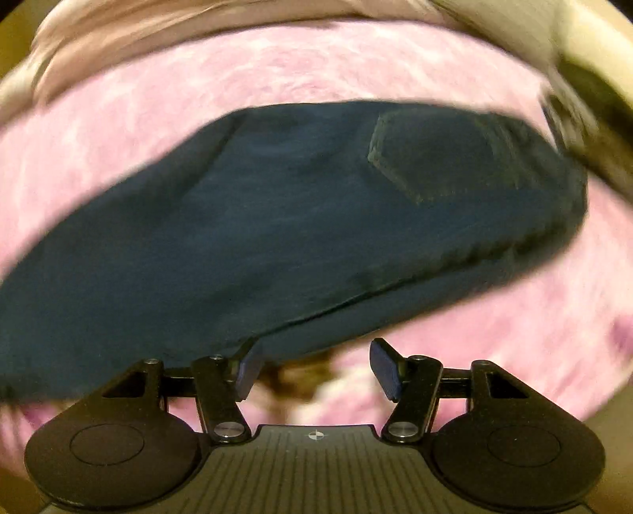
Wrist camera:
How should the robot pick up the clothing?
Pinch a fabric edge and lift slowly
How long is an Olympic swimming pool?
An Olympic swimming pool is 50 metres long.
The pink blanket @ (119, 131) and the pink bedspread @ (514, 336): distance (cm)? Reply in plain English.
That's roughly 52.4 centimetres.
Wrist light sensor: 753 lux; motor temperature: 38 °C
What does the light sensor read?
753 lux
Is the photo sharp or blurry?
Somewhat blurry
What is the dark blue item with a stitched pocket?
A pair of folded pants
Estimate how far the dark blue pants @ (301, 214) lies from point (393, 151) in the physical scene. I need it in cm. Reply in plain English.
~11.0 centimetres
